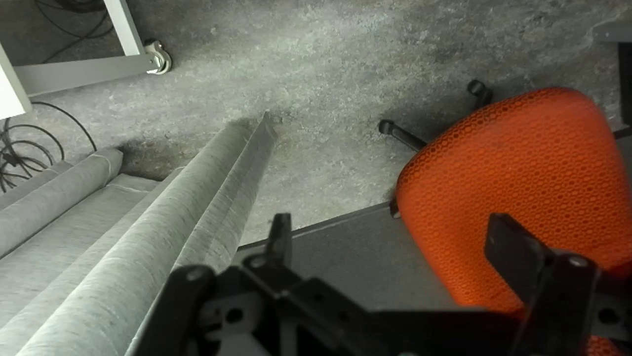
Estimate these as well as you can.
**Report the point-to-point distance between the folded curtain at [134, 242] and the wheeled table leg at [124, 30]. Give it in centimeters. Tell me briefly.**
The distance is about 85.7 cm.

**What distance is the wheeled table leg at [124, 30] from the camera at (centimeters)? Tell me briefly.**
About 110.9 cm.

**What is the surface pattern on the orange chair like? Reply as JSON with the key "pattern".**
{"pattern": "small repeated dots"}

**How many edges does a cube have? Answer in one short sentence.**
A cube has twelve edges.

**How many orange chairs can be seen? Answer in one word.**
One

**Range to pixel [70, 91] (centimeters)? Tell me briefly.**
That's 136.8 cm.

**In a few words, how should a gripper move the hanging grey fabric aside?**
Pinch an edge and pull gently

